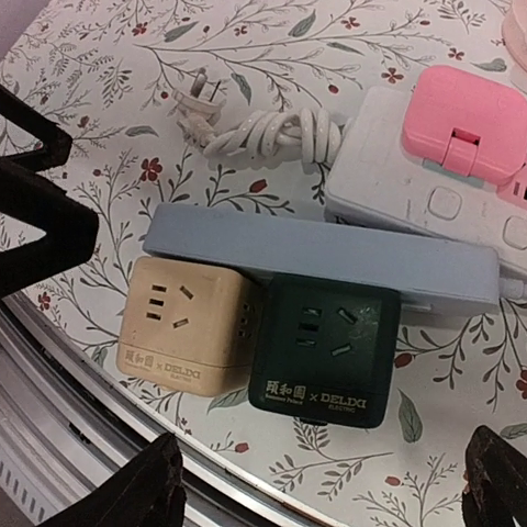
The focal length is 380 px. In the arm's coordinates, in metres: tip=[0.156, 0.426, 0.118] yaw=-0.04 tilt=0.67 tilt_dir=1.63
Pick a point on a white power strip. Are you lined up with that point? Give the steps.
White power strip: at (381, 187)
Spot straight below the gripper: (332, 424)
Error right in the image ≈ 0.027 m
Error up in the image ≈ 0.108 m
Image right, in the arm's axes = (cos(yaw), sin(yaw)) = (cos(-0.04), sin(-0.04)) = (0.999, -0.040)
Image up, in the arm's axes = (-sin(yaw), cos(yaw)) = (0.040, 0.999)
Move = error right × image right + error up × image up = 0.027 × (0.999, -0.040) + 0.108 × (0.040, 0.999) = (0.031, 0.107) m
Goal = tip + move = (0.156, 0.426) + (0.031, 0.107) = (0.187, 0.533) m
Length of the move = √(0.031² + 0.107²) = 0.111 m
Lined up (within 0.02 m)? 0.111 ≥ 0.02, so no
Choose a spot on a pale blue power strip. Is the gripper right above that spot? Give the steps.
Pale blue power strip: at (443, 275)
Spot straight below the gripper: (332, 424)
Error right in the image ≈ 0.049 m
Error up in the image ≈ 0.059 m
Image right, in the arm's axes = (cos(yaw), sin(yaw)) = (cos(-0.04), sin(-0.04)) = (0.999, -0.040)
Image up, in the arm's axes = (-sin(yaw), cos(yaw)) = (0.040, 0.999)
Move = error right × image right + error up × image up = 0.049 × (0.999, -0.040) + 0.059 × (0.040, 0.999) = (0.051, 0.057) m
Goal = tip + move = (0.156, 0.426) + (0.051, 0.057) = (0.207, 0.483) m
Length of the move = √(0.051² + 0.057²) = 0.076 m
Lined up (within 0.02 m)? 0.076 ≥ 0.02, so no
